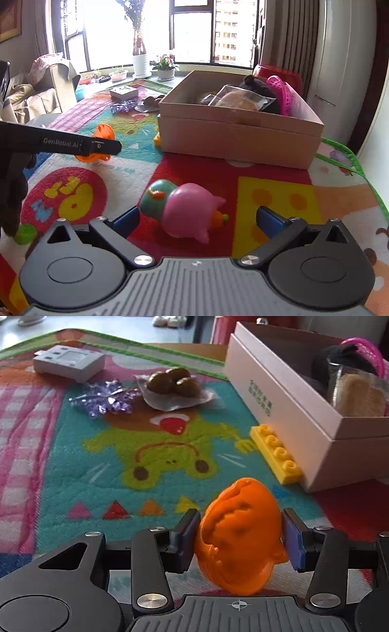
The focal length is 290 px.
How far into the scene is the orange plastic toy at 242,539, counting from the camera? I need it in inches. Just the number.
5

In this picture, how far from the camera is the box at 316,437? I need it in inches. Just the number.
7

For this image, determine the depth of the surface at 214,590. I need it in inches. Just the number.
6

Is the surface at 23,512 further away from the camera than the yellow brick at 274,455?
No

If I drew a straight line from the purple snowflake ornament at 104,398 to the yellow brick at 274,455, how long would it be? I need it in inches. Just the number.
6

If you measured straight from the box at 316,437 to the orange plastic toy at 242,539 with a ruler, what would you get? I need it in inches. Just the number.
4

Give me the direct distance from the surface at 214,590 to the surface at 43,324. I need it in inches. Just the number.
101

